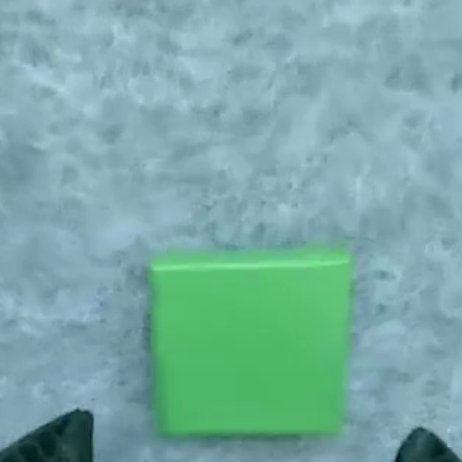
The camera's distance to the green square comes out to 4.6 inches.
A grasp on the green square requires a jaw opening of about 1.4 inches.
